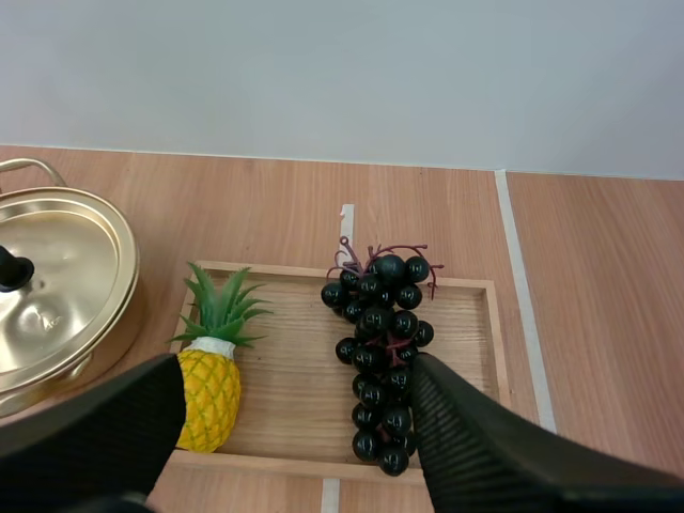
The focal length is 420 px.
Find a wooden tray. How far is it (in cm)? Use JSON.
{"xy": [295, 428], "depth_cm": 30.7}
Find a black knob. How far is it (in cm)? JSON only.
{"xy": [15, 267], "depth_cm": 28.3}
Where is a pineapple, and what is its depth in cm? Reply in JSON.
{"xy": [207, 366], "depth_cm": 27.7}
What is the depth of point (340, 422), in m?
0.309
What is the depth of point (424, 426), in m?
0.104
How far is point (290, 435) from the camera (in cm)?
30.4
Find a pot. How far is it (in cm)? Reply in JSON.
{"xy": [72, 301], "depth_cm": 28.8}
